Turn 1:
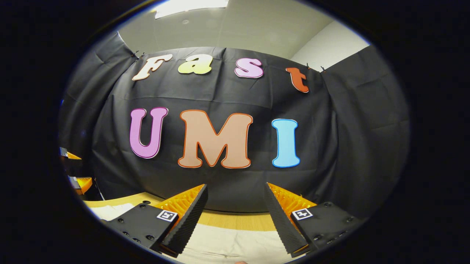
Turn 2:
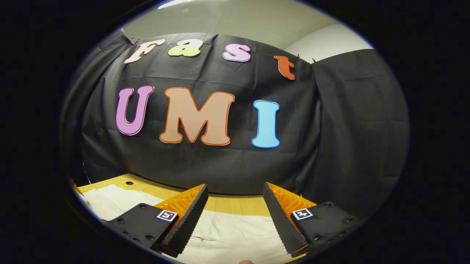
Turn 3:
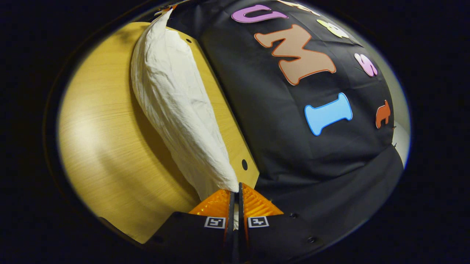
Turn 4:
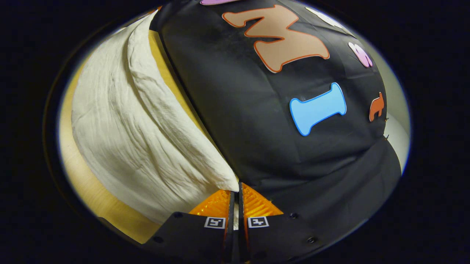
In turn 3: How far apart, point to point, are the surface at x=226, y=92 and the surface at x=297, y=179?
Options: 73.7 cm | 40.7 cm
73.7 cm
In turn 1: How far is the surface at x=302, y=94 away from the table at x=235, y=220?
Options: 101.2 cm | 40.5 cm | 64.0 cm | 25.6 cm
101.2 cm
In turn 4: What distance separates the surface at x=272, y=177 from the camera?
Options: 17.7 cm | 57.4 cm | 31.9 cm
57.4 cm
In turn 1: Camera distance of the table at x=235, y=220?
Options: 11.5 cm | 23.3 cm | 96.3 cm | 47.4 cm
47.4 cm
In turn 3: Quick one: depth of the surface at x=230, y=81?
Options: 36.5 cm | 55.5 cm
55.5 cm
